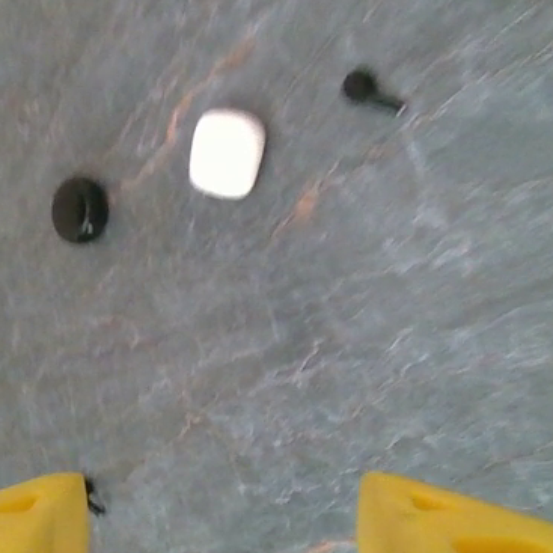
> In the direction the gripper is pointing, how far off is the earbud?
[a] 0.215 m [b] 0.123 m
[a]
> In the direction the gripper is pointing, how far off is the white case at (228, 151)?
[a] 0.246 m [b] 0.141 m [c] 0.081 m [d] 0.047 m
[a]
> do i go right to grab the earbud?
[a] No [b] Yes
[b]
